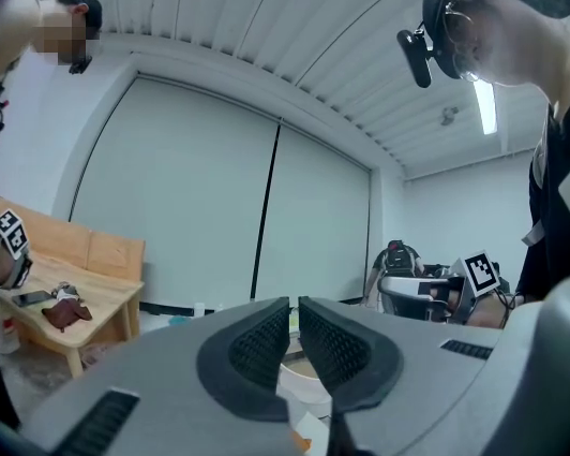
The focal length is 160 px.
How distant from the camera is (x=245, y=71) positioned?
1218 mm

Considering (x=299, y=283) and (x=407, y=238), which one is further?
(x=407, y=238)

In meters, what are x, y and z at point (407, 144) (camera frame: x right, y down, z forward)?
(1.922, -1.301, 1.988)

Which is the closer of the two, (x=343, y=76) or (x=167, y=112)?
(x=167, y=112)

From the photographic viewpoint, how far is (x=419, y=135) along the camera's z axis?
1739 mm

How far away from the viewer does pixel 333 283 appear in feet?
6.28

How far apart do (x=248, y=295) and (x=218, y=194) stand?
0.95 meters

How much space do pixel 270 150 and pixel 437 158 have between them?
112.30 inches

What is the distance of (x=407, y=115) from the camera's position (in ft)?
4.91

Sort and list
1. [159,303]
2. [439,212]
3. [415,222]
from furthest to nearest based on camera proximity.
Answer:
[415,222], [439,212], [159,303]

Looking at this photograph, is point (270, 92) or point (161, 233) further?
point (270, 92)

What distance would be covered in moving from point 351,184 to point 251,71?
6.243ft

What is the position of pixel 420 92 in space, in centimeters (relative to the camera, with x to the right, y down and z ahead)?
(150.4, -149.5, 113.4)

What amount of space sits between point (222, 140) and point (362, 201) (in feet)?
6.75

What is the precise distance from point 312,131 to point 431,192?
2347mm

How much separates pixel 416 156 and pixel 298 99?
2229 mm

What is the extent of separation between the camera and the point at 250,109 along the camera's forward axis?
1512 mm

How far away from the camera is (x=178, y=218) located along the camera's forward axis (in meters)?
1.20

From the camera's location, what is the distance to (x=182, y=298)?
1.17 meters

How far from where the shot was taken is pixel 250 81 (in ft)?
4.13

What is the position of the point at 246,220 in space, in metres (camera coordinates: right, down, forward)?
(-0.350, -0.067, 1.473)

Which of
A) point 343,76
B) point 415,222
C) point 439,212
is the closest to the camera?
point 343,76

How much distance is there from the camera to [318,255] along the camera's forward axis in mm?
1826
